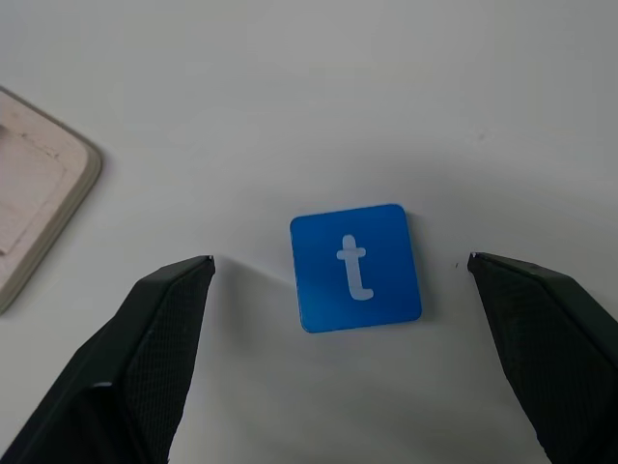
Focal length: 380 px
Say how far the surface at (318, 179) is from the surface at (161, 296). Report lengths in cm. A rough figure will do. Reply in plain English.
Answer:
The distance is about 7 centimetres.
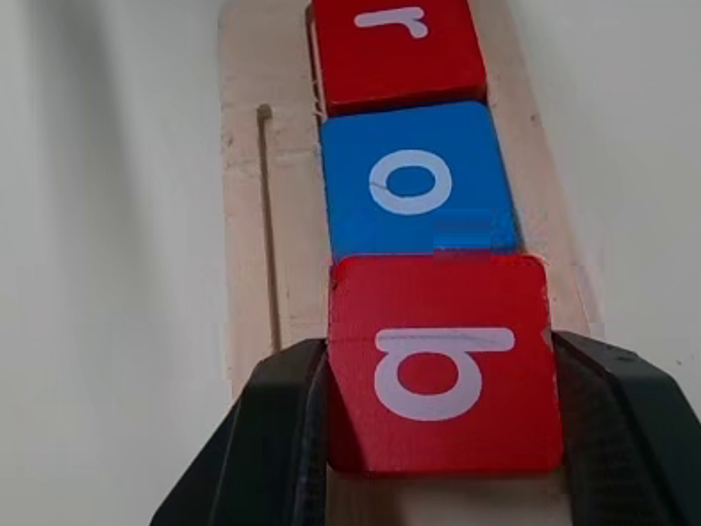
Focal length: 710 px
Say how far the surface at (84, 213) is from the surface at (238, 412). Report lengths in cm. A rough figure will do. Reply in plain English.
Answer:
The distance is about 8 centimetres.
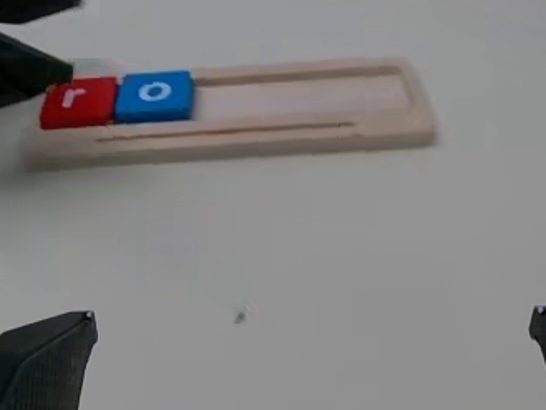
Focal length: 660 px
Say how far the surface at (166, 93) is from the surface at (410, 170). Report lengths in cm. A rough figure will do. Reply in plain English.
Answer:
The distance is about 11 centimetres.
